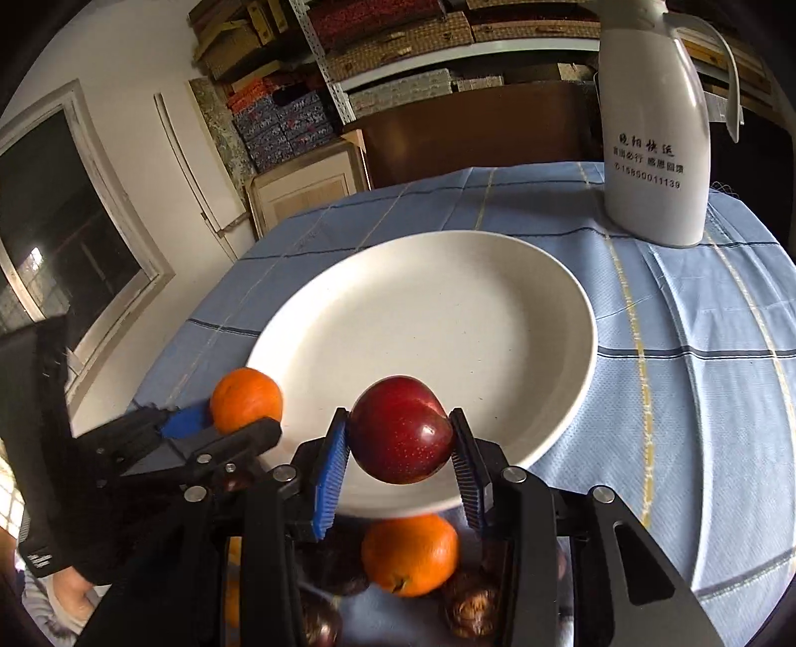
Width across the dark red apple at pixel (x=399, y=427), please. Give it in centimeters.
The dark red apple at pixel (x=399, y=427): about 3.6cm.
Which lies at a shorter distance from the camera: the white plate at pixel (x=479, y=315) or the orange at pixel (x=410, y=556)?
Closer: the orange
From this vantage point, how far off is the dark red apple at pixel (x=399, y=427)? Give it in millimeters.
98mm from the camera.
